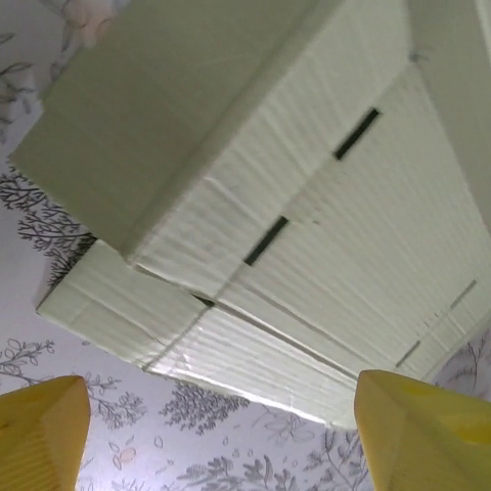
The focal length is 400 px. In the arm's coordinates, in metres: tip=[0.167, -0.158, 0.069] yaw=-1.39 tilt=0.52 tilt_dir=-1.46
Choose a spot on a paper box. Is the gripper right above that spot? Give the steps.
Paper box: pixel (293, 205)
Where the gripper would land: (147, 294)
Offset right in the image ≈ 0.047 m
Offset up in the image ≈ 0.026 m
Image right, in the arm's axes = (cos(yaw), sin(yaw)) = (cos(-1.39), sin(-1.39)) = (0.180, -0.984)
Image up, in the arm's axes = (-sin(yaw), cos(yaw)) = (0.984, 0.180)
Move = offset right × image right + offset up × image up = 0.047 × (0.180, -0.984) + 0.026 × (0.984, 0.180) = (0.034, -0.042) m
Target = tip + move = (0.167, -0.158) + (0.034, -0.042) = (0.201, -0.200) m
Length of the move = √(0.034² + (-0.042)²) = 0.054 m
Lined up (within 0.02 m)? 0.054 ≥ 0.02, so no
